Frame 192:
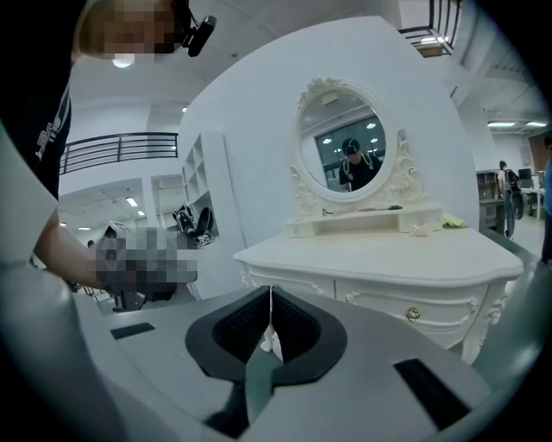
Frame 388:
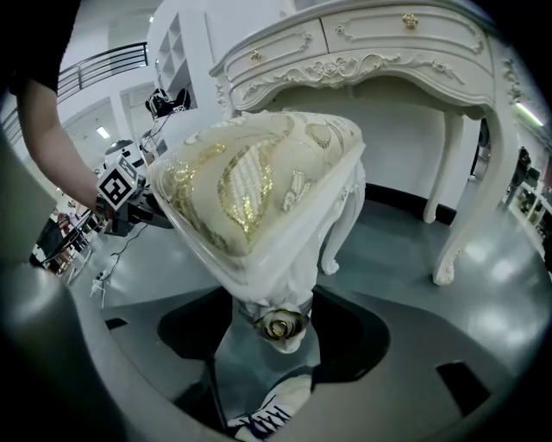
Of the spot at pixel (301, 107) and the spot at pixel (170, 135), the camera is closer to the spot at pixel (301, 107).
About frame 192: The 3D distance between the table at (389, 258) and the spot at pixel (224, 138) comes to 64 inches.
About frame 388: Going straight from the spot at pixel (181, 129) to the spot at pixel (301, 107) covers 36 inches.
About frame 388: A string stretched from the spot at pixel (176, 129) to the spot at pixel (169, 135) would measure 3 inches.
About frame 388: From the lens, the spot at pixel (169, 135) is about 29 inches away.
